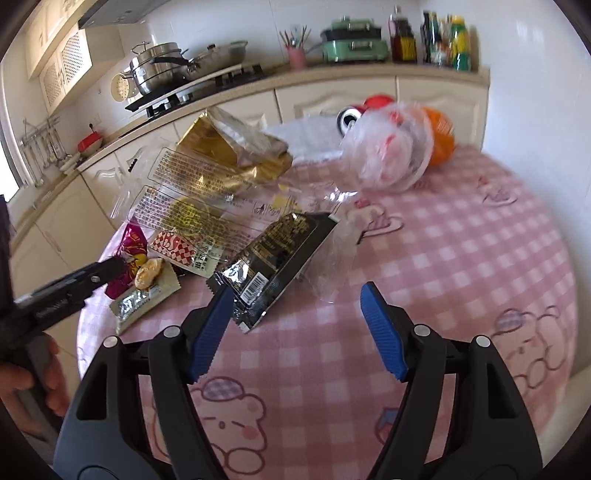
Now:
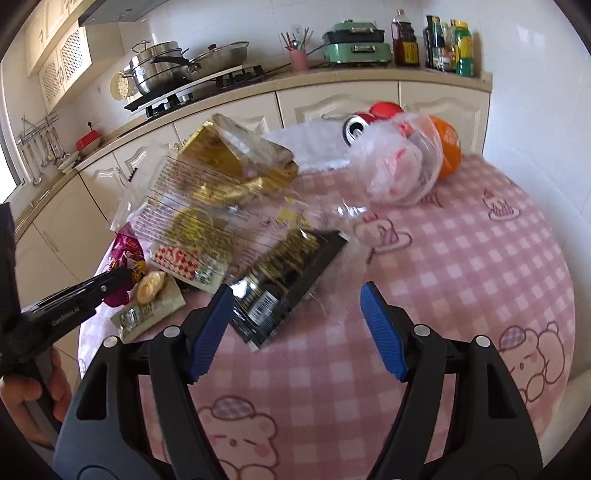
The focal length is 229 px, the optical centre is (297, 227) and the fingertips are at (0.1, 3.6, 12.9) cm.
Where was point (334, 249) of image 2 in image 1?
[324, 230]
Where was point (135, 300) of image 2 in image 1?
[133, 286]
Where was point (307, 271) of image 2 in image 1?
[297, 251]
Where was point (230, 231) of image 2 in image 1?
[225, 218]
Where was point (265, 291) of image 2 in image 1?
[257, 272]
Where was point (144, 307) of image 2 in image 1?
[141, 293]
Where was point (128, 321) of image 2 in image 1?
[126, 307]
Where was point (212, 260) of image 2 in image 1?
[207, 245]
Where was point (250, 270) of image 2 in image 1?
[243, 253]
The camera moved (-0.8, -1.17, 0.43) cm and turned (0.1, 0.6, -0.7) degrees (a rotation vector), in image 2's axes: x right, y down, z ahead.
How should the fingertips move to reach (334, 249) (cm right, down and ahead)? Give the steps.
Match in image 1: (324, 230)
Lens distortion: small
Without the rotation = (324, 230) rotated by (-0.1, -0.6, 0.7) degrees = (322, 231)
Parallax in y = 231 - 249 = -18 px
Pixels from centre = 231 - 227 = 4 px
Depth = (focal length * move down - pixels from centre * move ahead) / parallax = (229 * (-1.17) - 4 * 0.43) / (-18) = (-267.93 - 1.72) / (-18) = -269.65 / (-18) = 15.0 cm
Right of the camera = (x - centre x) * depth / focal length = (334 - 297) * 15.0 / 229 = 2.4 cm
Down from the camera = (y - centre y) * depth / focal length = (249 - 227) * 15.0 / 229 = 1.4 cm
Offset = (right, down, depth) - fingertips = (2.4, 1.4, 15.0) - (0.1, 3.6, 12.9) = (2.3, -2.2, 2.1) cm
If I closed now, would that point be between the fingertips? no
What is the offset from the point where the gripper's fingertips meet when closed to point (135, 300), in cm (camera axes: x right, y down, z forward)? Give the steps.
Match in image 1: (133, 286)
Lens distortion: too large to triangulate
Depth ≈ 15.7 cm
Right of the camera ≈ -14.3 cm
Down from the camera ≈ 6.5 cm
Offset = (right, down, depth) - fingertips = (-14.3, 6.5, 15.7) - (0.1, 3.6, 12.9) = (-14.4, 2.9, 2.8) cm
If I closed now, would that point be between the fingertips? no
